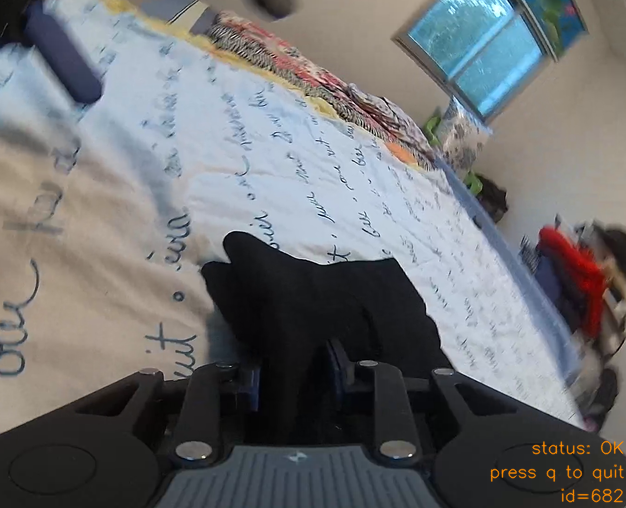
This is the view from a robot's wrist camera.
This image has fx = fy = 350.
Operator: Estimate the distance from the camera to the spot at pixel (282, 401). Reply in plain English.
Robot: The spot at pixel (282, 401) is at a depth of 0.115 m.
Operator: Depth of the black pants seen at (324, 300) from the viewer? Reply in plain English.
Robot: The image puts the black pants seen at (324, 300) at a depth of 0.168 m.
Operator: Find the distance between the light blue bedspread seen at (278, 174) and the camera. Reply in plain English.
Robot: In this image, the depth of the light blue bedspread seen at (278, 174) is roughly 0.298 m.
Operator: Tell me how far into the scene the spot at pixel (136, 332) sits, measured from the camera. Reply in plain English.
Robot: The camera sees the spot at pixel (136, 332) at a depth of 0.120 m.
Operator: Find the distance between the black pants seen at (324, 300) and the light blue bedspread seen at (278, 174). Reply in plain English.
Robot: The direct distance between the black pants seen at (324, 300) and the light blue bedspread seen at (278, 174) works out to 0.163 m.
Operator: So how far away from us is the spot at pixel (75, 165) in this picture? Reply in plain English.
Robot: The z-distance from the camera to the spot at pixel (75, 165) is 0.151 m.
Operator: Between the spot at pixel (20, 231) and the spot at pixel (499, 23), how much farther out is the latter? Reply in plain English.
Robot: Behind the spot at pixel (20, 231), at a greater camera distance, sits the spot at pixel (499, 23), by 1.730 m.
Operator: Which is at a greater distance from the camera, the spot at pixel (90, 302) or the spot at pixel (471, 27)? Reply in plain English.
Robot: From the camera's viewpoint, the farther of the spot at pixel (90, 302) and the spot at pixel (471, 27) is the spot at pixel (471, 27).
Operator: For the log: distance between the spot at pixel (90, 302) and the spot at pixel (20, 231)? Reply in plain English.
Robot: The spot at pixel (90, 302) and the spot at pixel (20, 231) are 0.047 m apart.
